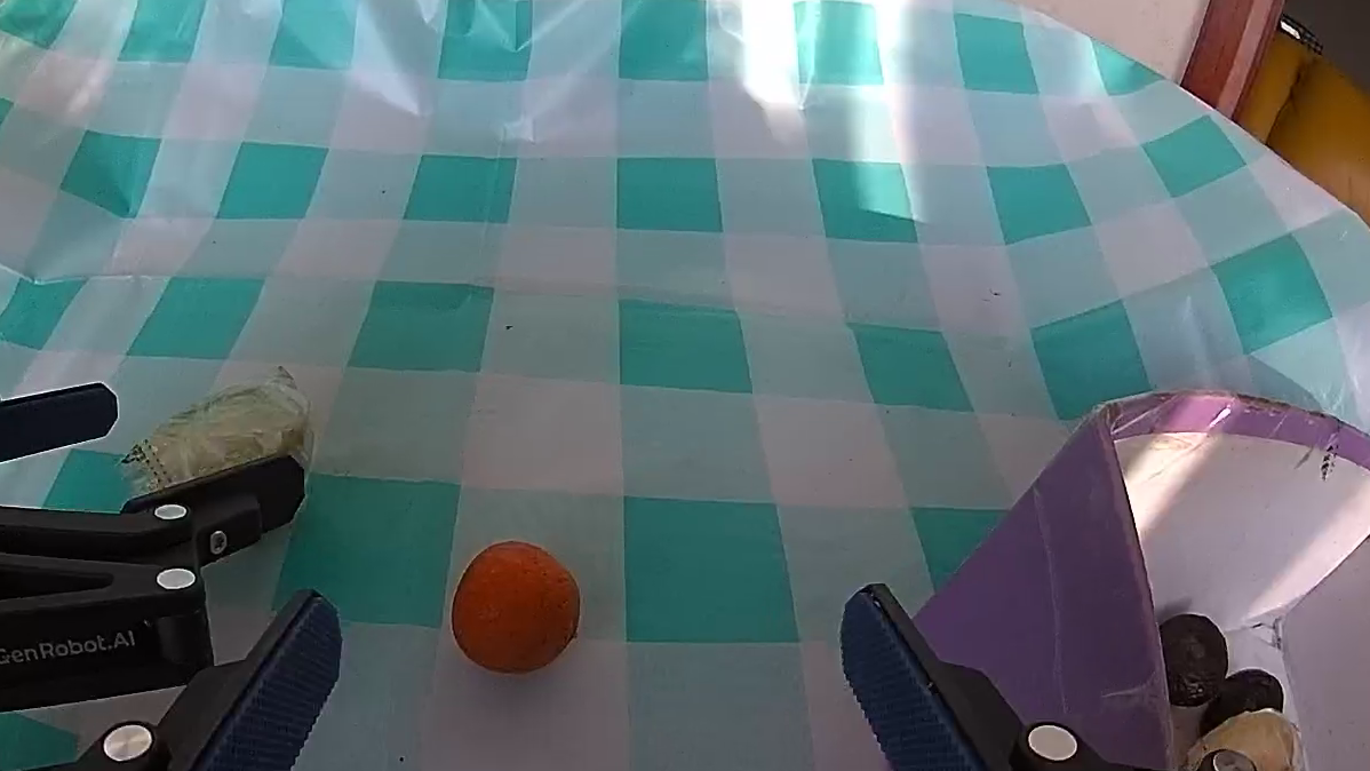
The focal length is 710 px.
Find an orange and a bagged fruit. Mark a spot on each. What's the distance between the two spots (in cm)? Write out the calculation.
Orange: pixel (516, 604), depth ≈ 17.6 cm
Bagged fruit: pixel (222, 424), depth ≈ 19.3 cm
Offset across the image ≈ 10.3 cm
Depth offset = 19.3 - 17.6 = 1.7 cm
Distance = √(offset across the image² + depth offset²) = √(10.3² + 1.7²) = 10.4 cm
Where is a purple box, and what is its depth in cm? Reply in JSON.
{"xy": [1045, 602], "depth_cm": 12.4}
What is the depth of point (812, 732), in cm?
18.8
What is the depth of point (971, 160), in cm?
36.1
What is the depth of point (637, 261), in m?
0.340
